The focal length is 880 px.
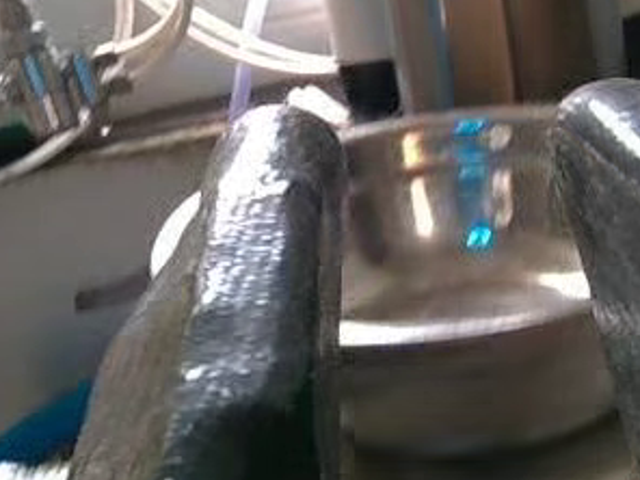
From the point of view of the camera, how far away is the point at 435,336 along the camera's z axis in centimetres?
15.8

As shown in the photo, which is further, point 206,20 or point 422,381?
point 206,20

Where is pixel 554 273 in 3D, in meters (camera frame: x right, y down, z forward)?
(0.061, 0.009, 0.226)

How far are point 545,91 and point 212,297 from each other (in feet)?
1.095

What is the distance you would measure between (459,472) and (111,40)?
47.5 centimetres

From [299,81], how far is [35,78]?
6.99 inches

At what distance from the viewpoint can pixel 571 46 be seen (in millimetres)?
365

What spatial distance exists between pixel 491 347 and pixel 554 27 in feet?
0.787

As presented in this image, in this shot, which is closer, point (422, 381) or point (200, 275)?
point (200, 275)

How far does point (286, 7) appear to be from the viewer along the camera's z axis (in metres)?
0.570

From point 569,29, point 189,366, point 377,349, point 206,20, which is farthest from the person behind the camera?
point 206,20

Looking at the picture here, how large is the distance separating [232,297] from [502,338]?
0.105 meters

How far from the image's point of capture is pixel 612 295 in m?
0.084

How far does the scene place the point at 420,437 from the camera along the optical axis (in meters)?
0.182

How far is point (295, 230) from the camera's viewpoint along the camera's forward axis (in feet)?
0.222

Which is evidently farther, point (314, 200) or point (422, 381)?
point (422, 381)

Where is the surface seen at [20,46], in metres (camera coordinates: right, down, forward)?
(-0.142, -0.092, 0.407)

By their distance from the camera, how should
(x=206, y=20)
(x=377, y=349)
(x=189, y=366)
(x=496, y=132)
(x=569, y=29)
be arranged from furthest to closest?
1. (x=206, y=20)
2. (x=569, y=29)
3. (x=496, y=132)
4. (x=377, y=349)
5. (x=189, y=366)

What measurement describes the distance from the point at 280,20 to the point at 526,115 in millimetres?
358

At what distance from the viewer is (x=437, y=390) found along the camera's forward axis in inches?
6.87

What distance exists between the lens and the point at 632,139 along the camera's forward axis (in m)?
0.076

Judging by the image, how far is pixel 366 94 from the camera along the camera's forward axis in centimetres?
48.3

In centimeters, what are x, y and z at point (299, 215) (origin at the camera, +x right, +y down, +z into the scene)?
(-0.2, -0.2, 7.0)
